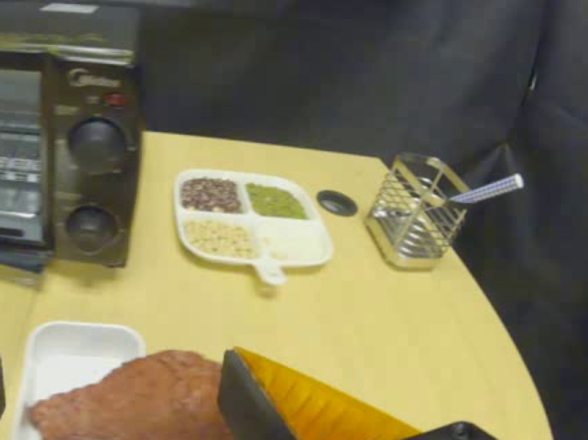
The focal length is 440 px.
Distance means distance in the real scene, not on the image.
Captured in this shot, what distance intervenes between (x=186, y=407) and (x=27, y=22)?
0.34 metres

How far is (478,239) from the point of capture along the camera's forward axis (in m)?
0.93

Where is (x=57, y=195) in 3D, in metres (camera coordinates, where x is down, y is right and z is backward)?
(-0.018, -0.156, -0.261)

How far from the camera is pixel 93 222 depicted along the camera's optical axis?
10.99 inches

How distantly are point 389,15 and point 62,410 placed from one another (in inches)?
29.44

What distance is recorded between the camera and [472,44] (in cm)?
74.0

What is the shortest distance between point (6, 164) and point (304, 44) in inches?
19.51

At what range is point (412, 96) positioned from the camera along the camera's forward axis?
77.3cm

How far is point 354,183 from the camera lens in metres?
0.60

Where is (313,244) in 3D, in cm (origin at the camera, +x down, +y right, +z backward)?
(2.8, 2.0, -44.1)

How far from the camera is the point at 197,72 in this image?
24.31 inches

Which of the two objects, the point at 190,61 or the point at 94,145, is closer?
the point at 94,145

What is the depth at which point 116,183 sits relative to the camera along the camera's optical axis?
0.888 feet

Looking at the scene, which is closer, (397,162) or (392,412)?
(392,412)

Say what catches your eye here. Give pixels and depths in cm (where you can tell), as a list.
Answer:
- wire holder (416, 210)
- black toaster oven (96, 101): 22.7 cm
- small dark disc (337, 203): 53.7 cm
- round table (457, 346): 39.9 cm
- brown drumstick (137, 403): 19.6 cm

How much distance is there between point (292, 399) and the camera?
12.0 centimetres

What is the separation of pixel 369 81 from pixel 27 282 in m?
0.64

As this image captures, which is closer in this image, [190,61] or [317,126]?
[190,61]
